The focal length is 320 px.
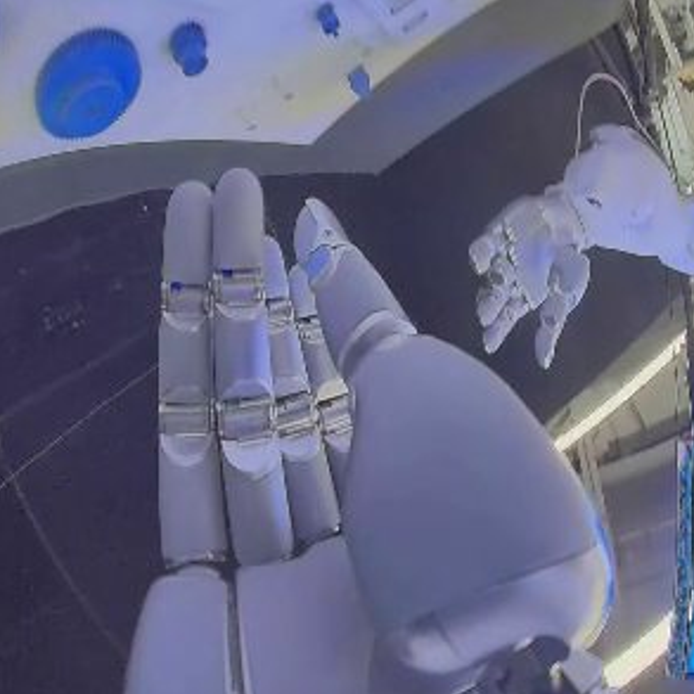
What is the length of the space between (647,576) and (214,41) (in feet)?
11.210

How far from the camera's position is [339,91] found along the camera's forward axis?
0.317 m

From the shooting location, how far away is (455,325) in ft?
3.359

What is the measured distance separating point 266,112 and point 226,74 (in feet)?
0.281

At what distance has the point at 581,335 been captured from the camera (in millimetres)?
1110

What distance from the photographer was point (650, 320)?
1109 mm

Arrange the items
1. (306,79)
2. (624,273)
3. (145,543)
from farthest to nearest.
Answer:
(624,273) > (145,543) > (306,79)

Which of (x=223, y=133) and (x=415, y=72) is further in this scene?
(x=415, y=72)

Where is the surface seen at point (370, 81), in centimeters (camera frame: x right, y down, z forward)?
(2.0, -25.3, 33.0)

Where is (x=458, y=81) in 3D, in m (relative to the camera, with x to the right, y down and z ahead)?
(0.176, -0.363, 0.445)

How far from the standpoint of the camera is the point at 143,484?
61.8 cm

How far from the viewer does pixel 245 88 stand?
228 millimetres

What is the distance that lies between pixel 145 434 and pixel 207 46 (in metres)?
0.693

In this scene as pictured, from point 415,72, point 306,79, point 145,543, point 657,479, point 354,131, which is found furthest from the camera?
point 657,479

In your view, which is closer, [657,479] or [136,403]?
[136,403]

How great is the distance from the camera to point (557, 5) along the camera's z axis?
0.272 metres

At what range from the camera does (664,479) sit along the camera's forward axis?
1.812 meters

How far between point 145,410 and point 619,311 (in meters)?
1.759

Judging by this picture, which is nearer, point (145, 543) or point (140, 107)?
point (140, 107)

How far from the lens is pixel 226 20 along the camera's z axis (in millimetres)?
152

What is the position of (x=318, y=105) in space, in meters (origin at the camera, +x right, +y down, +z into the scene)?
(-0.039, -0.218, 0.323)

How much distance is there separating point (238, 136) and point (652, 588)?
3413 millimetres

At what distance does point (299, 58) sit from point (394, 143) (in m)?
0.458
